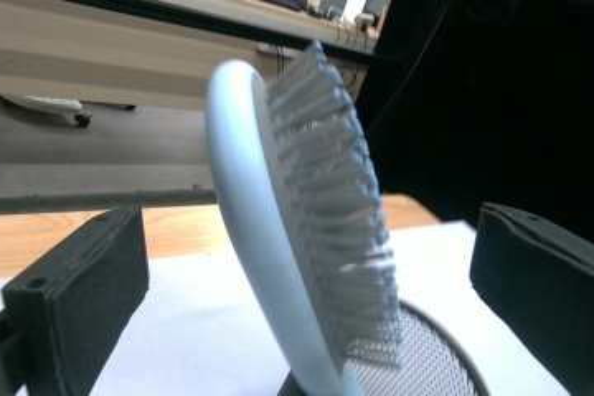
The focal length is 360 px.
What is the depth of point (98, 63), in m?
1.138
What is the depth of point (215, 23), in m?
0.909
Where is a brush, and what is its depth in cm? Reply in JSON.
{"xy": [292, 174], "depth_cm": 9.0}
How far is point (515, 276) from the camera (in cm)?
7.9
